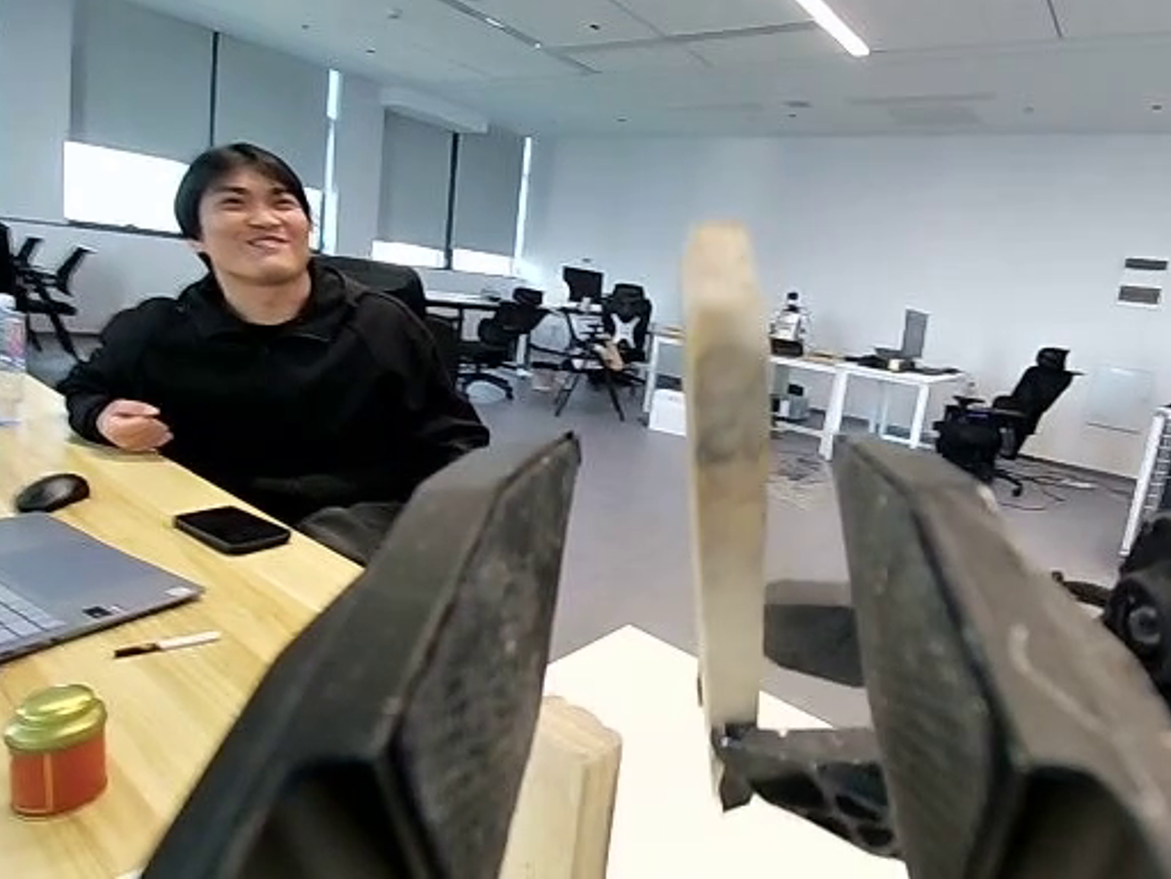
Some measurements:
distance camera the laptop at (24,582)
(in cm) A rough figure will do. Somewhere near 68 cm.
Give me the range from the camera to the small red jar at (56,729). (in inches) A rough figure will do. Maybe 17 in.
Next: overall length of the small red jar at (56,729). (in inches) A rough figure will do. That's around 3 in.
